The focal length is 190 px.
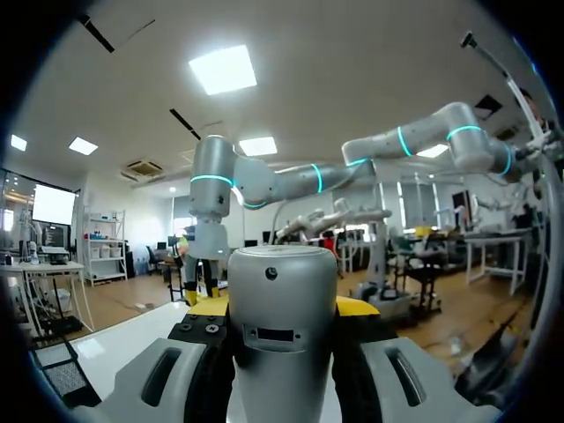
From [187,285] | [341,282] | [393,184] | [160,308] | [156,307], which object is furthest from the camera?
[393,184]

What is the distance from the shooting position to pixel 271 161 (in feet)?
12.798

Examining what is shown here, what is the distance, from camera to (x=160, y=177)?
395.3cm

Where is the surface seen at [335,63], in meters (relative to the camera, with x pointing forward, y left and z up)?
(1.378, -0.501, 1.578)

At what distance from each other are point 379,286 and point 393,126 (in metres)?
2.471

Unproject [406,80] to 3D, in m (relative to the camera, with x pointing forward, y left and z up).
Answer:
(1.403, -1.425, 1.627)

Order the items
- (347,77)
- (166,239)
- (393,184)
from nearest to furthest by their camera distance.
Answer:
(347,77)
(393,184)
(166,239)

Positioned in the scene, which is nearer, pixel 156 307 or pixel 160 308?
pixel 160 308

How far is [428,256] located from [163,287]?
14.864 feet

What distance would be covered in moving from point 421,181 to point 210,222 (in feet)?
17.243

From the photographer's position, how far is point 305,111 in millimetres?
2264

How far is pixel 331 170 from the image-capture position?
1.805ft

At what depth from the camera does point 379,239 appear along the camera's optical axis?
1934mm

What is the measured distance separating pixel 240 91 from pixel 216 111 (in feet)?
1.629

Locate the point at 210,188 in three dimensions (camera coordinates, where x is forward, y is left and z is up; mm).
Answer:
(365, 159, 62)

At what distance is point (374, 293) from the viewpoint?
1896 millimetres

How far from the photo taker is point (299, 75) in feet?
5.176

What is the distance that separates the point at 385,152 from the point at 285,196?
0.352 m

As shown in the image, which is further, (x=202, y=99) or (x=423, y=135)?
(x=202, y=99)

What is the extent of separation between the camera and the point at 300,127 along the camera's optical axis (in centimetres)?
265.8

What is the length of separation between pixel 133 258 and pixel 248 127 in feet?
15.216

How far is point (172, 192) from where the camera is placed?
187.33 inches

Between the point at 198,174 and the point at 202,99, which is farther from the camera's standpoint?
the point at 202,99
